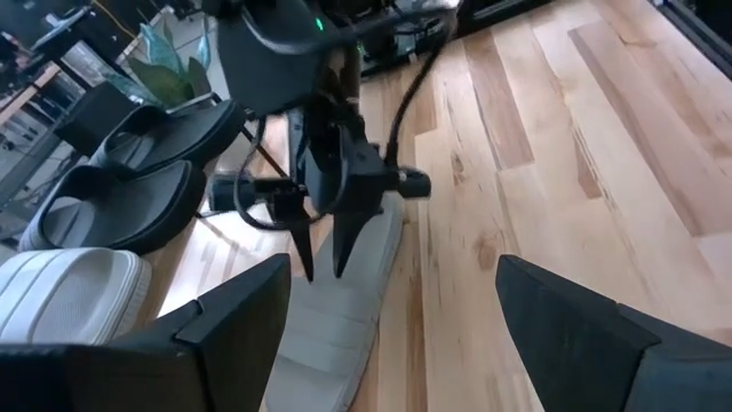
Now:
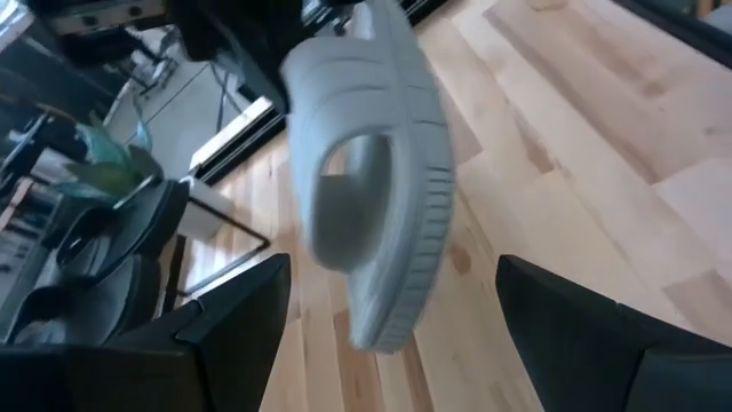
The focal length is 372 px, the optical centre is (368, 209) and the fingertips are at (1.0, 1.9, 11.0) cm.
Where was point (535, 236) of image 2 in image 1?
[567, 254]
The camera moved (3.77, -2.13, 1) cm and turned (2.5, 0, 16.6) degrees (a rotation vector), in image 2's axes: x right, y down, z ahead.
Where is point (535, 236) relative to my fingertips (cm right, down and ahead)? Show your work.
In image 1: (567, 254)
Lens distortion: small
Without the rotation = (567, 254) rotated by (-2.5, 0, -16.6) degrees = (574, 211)
Shift in x = 574 − 535 = 39 px
Pixels from centre = 574 − 368 = 206 px
Depth = (focal length × move right − pixels from centre × move ahead) ÷ shift = (372 × 3.77 − 206 × 1) ÷ 39 = (1402.44 − 206) ÷ 39 = 1196.44 ÷ 39 = 30.7 cm
Right of the camera = (x − centre x) × depth ÷ focal length = (535 − 368) × 30.7 ÷ 372 = 13.8 cm
Down from the camera = (y − centre y) × depth ÷ focal length = (236 − 209) × 30.7 ÷ 372 = 2.2 cm
Offset = (right, down, depth) − fingertips = (13.8, 2.2, 30.7) − (1.0, 1.9, 11.0) = (12.8, 0.3, 19.7) cm
Between the fingers? no
